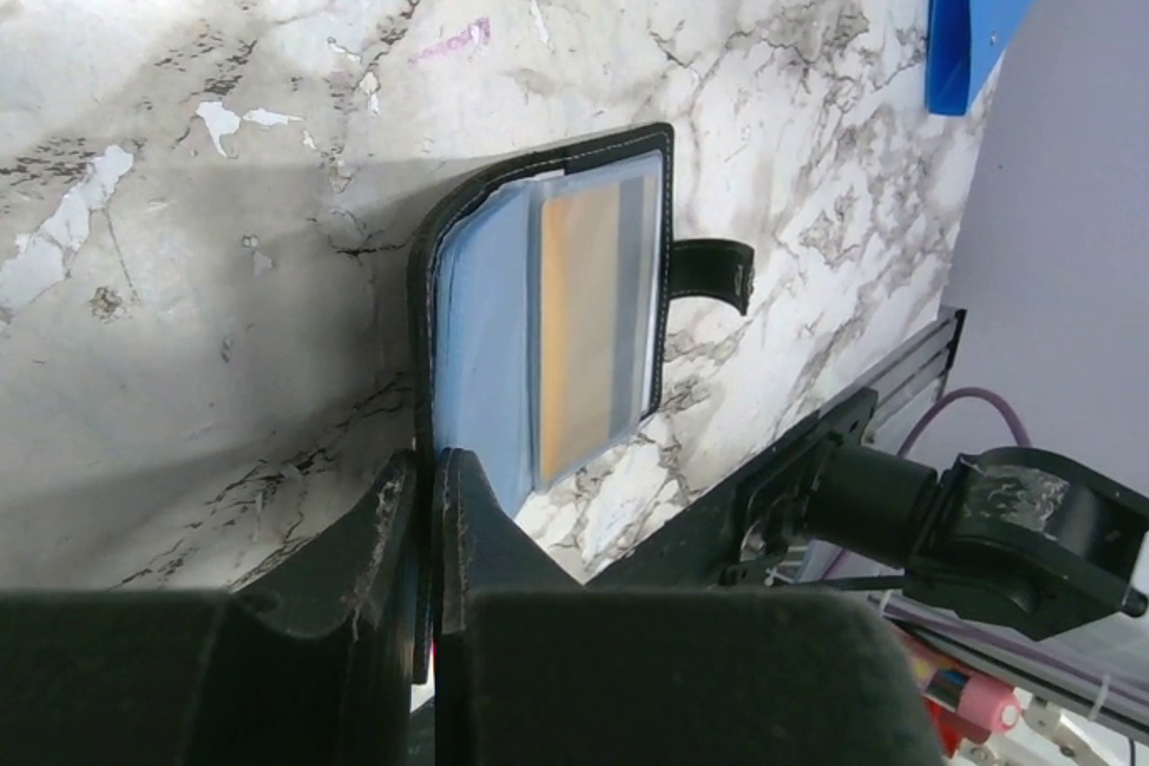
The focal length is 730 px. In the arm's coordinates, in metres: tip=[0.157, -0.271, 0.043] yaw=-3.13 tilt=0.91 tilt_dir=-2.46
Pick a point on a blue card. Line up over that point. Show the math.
Blue card: at (482, 348)
Where the gripper would land: (339, 419)
Offset right in the image ≈ 0.025 m
Offset up in the image ≈ 0.017 m
Image right, in the arm's axes = (cos(yaw), sin(yaw)) = (cos(-3.13), sin(-3.13)) = (-1.000, -0.012)
Image up, in the arm's axes = (-sin(yaw), cos(yaw)) = (0.012, -1.000)
Move = offset right * image right + offset up * image up = 0.025 * (-1.000, -0.012) + 0.017 * (0.012, -1.000) = (-0.025, -0.017) m
Target = tip + move = (0.157, -0.271) + (-0.025, -0.017) = (0.132, -0.288) m
Distance to move = sqrt((-0.025)^2 + (-0.017)^2) = 0.030 m
Already lined up (within 0.02 m)? 0.030 >= 0.02, so no
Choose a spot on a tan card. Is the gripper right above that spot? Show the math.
Tan card: at (582, 315)
Where the gripper would land: (339, 419)
Offset right in the image ≈ 0.077 m
Offset up in the image ≈ 0.012 m
Image right, in the arm's axes = (cos(yaw), sin(yaw)) = (cos(-3.13), sin(-3.13)) = (-1.000, -0.012)
Image up, in the arm's axes = (-sin(yaw), cos(yaw)) = (0.012, -1.000)
Move = offset right * image right + offset up * image up = 0.077 * (-1.000, -0.012) + 0.012 * (0.012, -1.000) = (-0.077, -0.013) m
Target = tip + move = (0.157, -0.271) + (-0.077, -0.013) = (0.080, -0.284) m
Distance to move = sqrt((-0.077)^2 + (-0.013)^2) = 0.078 m
Lined up (within 0.02 m)? 0.078 >= 0.02, so no
